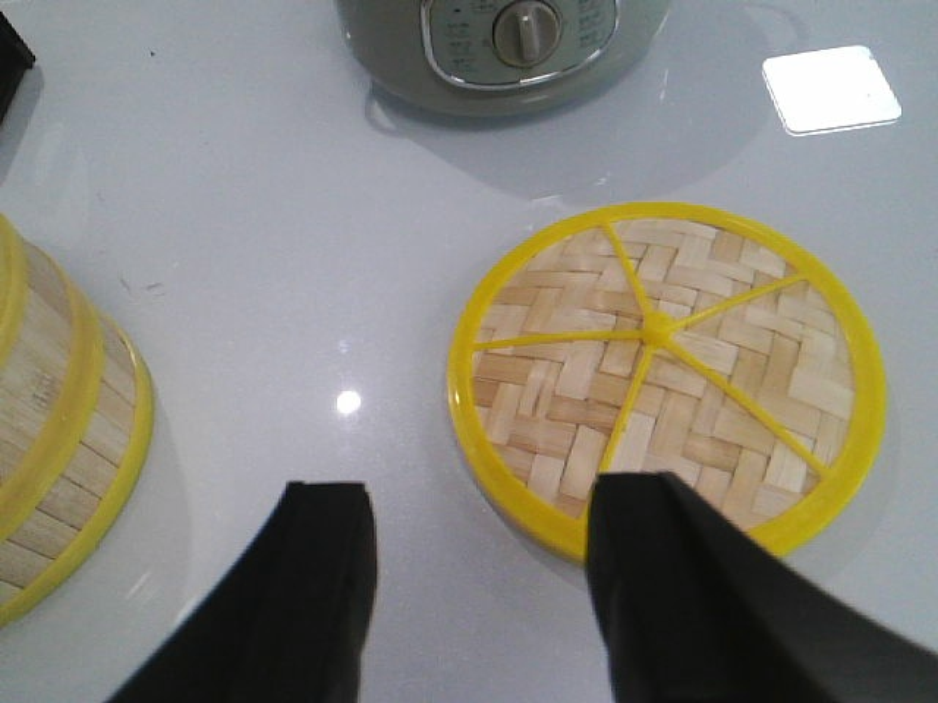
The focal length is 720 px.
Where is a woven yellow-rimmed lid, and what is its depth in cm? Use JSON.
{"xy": [650, 336], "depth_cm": 36.2}
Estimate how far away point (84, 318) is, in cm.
38.6
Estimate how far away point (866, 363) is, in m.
0.362
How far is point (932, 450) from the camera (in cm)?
35.7
